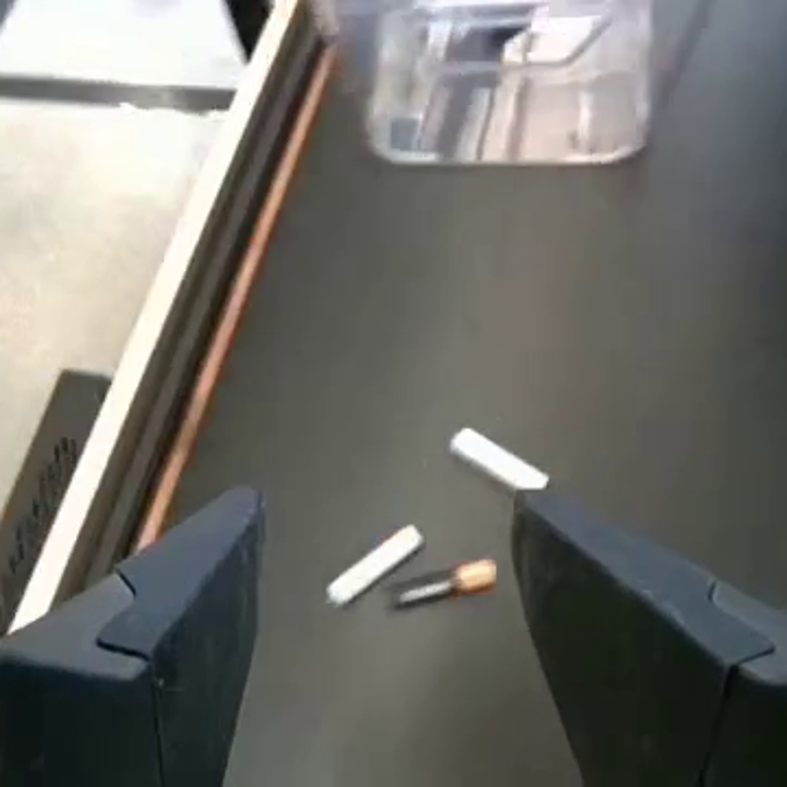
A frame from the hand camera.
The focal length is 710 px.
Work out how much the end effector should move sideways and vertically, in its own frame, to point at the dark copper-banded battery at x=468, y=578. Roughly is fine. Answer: Right by 0.05m and down by 0.12m
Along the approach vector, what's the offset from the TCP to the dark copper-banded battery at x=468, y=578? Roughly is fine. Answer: 0.16m
